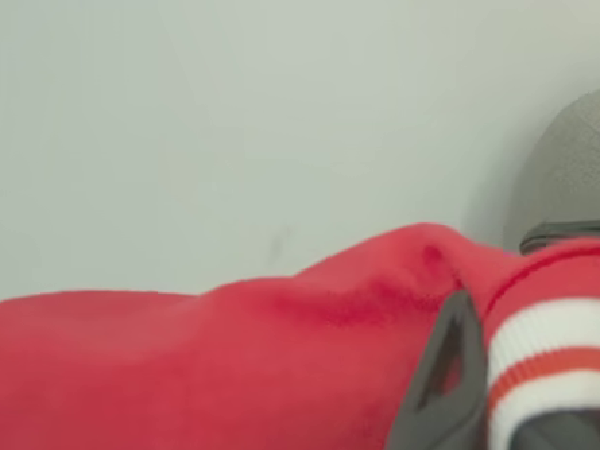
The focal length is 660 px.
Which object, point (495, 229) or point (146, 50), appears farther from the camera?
point (495, 229)

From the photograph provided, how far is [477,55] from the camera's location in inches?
26.25

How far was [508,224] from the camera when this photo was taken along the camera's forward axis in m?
0.79

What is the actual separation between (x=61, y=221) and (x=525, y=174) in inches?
19.22

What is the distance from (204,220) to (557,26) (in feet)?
1.35

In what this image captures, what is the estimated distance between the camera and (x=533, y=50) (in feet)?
2.24

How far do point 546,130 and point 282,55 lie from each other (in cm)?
33.5

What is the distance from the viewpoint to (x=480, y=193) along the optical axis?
782 millimetres

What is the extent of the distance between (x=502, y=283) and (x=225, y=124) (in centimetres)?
54.7

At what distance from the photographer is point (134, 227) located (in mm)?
658

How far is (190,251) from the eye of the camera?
2.271 ft

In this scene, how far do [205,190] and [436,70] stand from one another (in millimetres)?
247

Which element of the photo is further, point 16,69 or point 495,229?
point 495,229

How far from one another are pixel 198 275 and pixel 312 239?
0.378ft

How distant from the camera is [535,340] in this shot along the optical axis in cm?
8.6

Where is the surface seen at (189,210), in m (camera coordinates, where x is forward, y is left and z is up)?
(0.667, 0.096, 0.012)

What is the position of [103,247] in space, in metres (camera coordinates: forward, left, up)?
(0.659, 0.165, -0.020)

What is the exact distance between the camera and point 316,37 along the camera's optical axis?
60.5 cm

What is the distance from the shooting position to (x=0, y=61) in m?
0.55

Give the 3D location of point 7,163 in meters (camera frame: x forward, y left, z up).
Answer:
(0.590, 0.215, 0.047)
